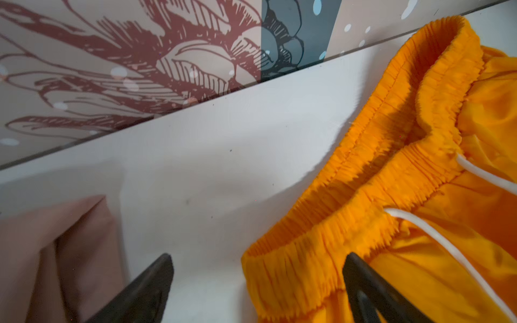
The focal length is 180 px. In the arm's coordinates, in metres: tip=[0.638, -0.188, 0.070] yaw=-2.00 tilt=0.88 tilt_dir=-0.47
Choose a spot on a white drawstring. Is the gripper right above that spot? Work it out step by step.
White drawstring: at (456, 252)
Going straight down, the gripper lands at: (253, 258)
Gap right in the picture ≈ 0.130 m
Gap up in the picture ≈ 0.001 m
Picture right, in the arm's axes = (cos(yaw), sin(yaw)) = (cos(-2.00), sin(-2.00)) = (-0.416, -0.909)
Picture up, in the arm's axes = (-sin(yaw), cos(yaw)) = (0.909, -0.416)
Move = gap right × picture right + gap up × picture up = 0.130 × (-0.416, -0.909) + 0.001 × (0.909, -0.416) = (-0.053, -0.119) m
Goal = tip + move = (0.638, -0.188) + (-0.053, -0.119) = (0.585, -0.307) m
Distance to move = √((-0.053)² + (-0.119)²) = 0.130 m
Lined up (within 0.02 m)? 0.130 ≥ 0.02, so no
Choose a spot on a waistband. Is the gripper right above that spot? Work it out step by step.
Waistband: at (392, 162)
Going straight down, the gripper lands at: (253, 258)
Gap right in the picture ≈ 0.115 m
Gap up in the picture ≈ 0.065 m
Picture right, in the arm's axes = (cos(yaw), sin(yaw)) = (cos(-2.00), sin(-2.00)) = (-0.416, -0.909)
Picture up, in the arm's axes = (-sin(yaw), cos(yaw)) = (0.909, -0.416)
Move = gap right × picture right + gap up × picture up = 0.115 × (-0.416, -0.909) + 0.065 × (0.909, -0.416) = (0.011, -0.132) m
Goal = tip + move = (0.638, -0.188) + (0.011, -0.132) = (0.649, -0.320) m
Distance to move = √(0.011² + (-0.132)²) = 0.132 m
Lined up (within 0.02 m)? 0.132 ≥ 0.02, so no
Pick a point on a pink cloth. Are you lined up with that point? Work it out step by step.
Pink cloth: at (62, 277)
Going straight down, the gripper lands at: (253, 258)
Gap right in the picture ≈ -0.118 m
Gap up in the picture ≈ -0.009 m
Picture right, in the arm's axes = (cos(yaw), sin(yaw)) = (cos(-2.00), sin(-2.00)) = (-0.416, -0.909)
Picture up, in the arm's axes = (-sin(yaw), cos(yaw)) = (0.909, -0.416)
Move = gap right × picture right + gap up × picture up = -0.118 × (-0.416, -0.909) + (-0.009) × (0.909, -0.416) = (0.041, 0.111) m
Goal = tip + move = (0.638, -0.188) + (0.041, 0.111) = (0.679, -0.077) m
Distance to move = √(0.041² + 0.111²) = 0.118 m
Lined up (within 0.02 m)? 0.118 ≥ 0.02, so no
